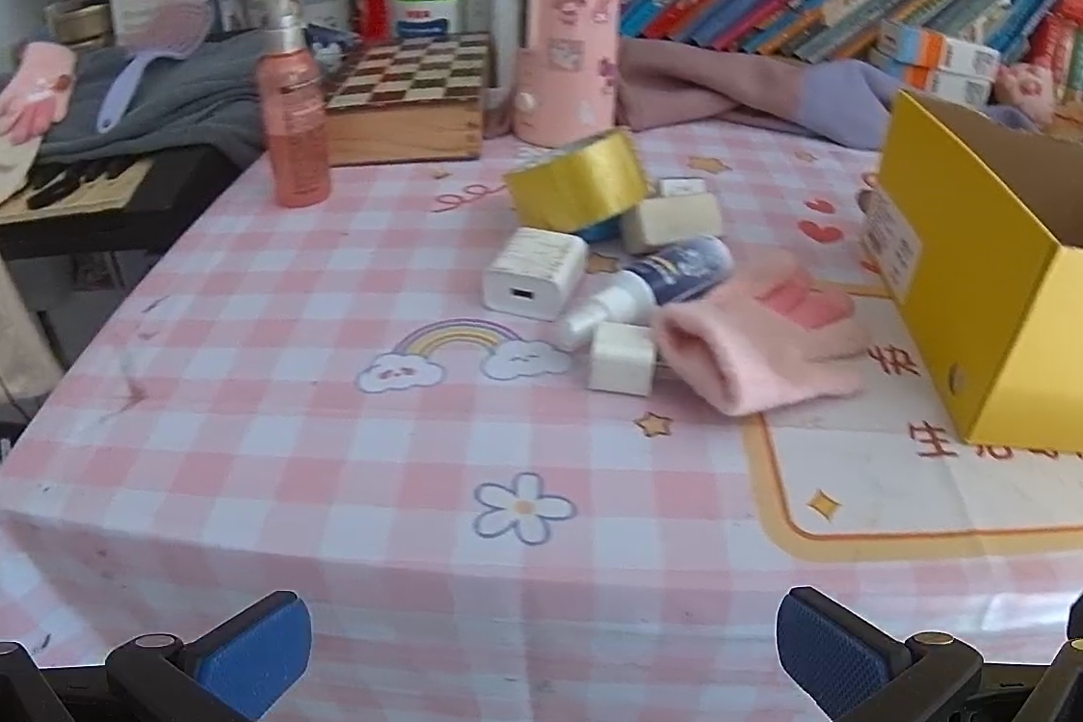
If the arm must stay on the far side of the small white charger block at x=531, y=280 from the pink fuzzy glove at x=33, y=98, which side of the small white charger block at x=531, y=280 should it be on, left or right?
right

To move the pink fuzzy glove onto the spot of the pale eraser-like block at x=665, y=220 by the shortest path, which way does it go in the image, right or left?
right

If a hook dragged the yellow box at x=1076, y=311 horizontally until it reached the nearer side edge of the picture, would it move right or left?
right

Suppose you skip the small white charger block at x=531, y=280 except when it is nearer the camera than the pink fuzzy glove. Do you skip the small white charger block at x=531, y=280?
no

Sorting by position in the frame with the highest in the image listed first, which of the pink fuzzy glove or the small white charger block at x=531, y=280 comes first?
the pink fuzzy glove

